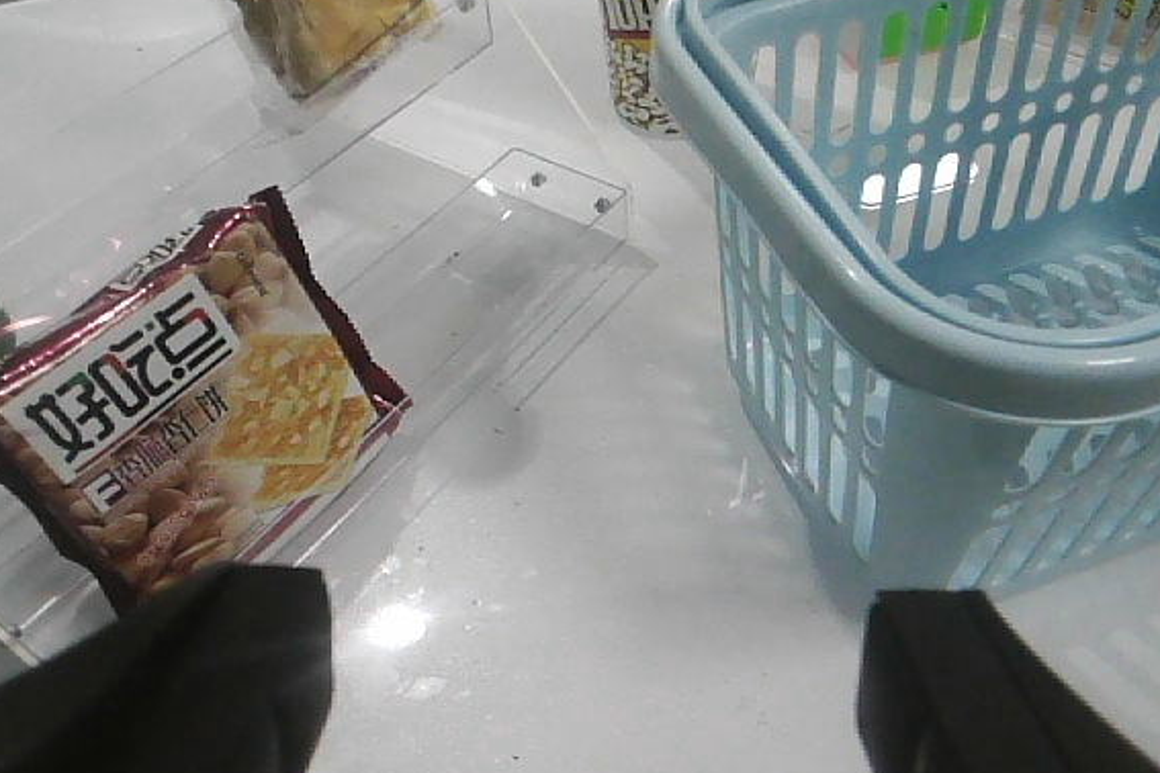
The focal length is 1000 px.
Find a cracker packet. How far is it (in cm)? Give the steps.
Pixel: (207, 399)
Opposite edges: (42, 520), (335, 309)
Size in pixels = √((335 − 42)² + (520 − 309)²) = 361 px
True size ≈ 13.6 cm
Depth = focal length × true size / size in pixels = 1000 × 13.6 / 361 = 37.7 cm
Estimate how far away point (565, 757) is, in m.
0.37
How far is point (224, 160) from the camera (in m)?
0.62
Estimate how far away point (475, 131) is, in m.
0.63
